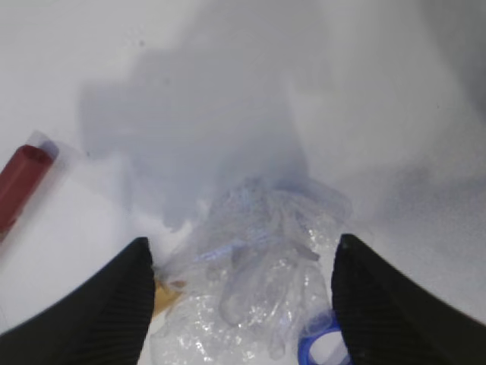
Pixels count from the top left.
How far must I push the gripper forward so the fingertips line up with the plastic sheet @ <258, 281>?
0.017 meters.
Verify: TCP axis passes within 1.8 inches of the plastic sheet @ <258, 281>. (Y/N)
Y.
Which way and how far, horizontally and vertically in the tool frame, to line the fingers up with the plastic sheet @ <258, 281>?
Right 0.007 meters and down 0.030 meters.
